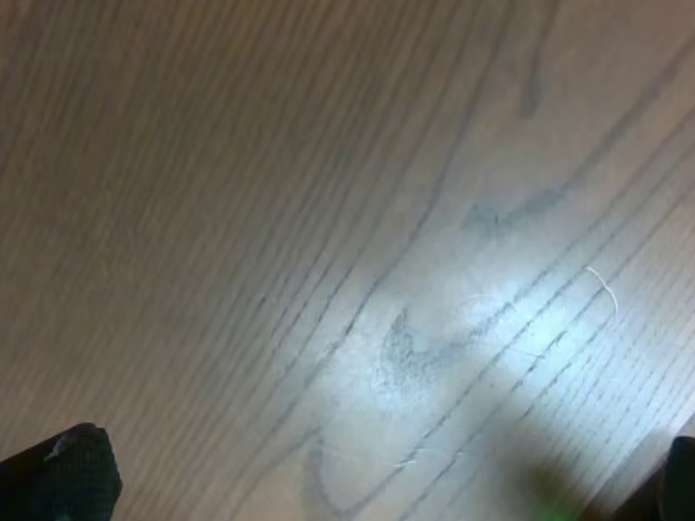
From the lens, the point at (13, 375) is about 24.0 centimetres away.
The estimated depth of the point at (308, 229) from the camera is 23.7 centimetres.
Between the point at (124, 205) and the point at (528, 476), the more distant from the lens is the point at (528, 476).
